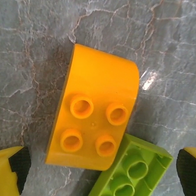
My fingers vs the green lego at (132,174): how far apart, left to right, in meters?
Right 0.017 meters
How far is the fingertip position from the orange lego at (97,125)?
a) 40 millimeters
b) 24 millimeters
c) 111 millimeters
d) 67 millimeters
b)
